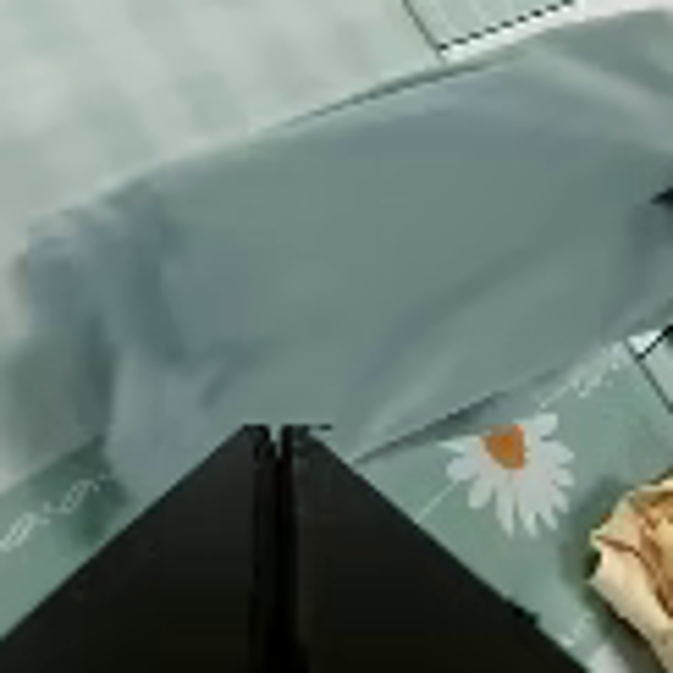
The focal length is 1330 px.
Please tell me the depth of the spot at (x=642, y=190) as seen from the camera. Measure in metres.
Looks like 0.52 m.
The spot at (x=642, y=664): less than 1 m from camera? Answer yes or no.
yes
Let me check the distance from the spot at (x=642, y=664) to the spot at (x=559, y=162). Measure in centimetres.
That's roughly 43 cm.
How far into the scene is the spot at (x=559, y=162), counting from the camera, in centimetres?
51 cm, roughly.
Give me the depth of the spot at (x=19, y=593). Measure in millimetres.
Around 581 mm.
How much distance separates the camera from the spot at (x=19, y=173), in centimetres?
Estimated at 67 cm.
